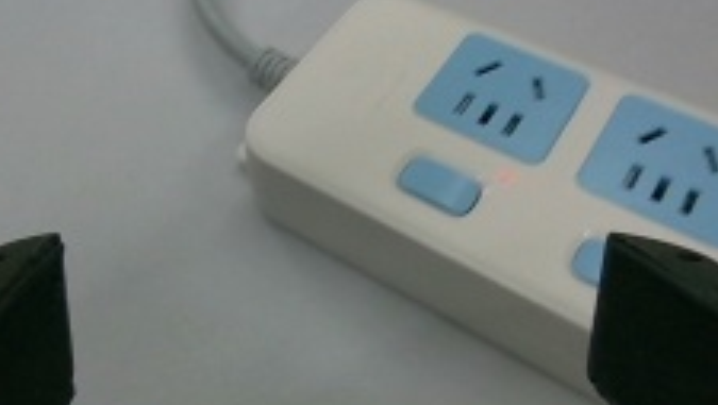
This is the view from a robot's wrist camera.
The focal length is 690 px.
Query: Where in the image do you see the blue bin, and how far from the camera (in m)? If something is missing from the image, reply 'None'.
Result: None
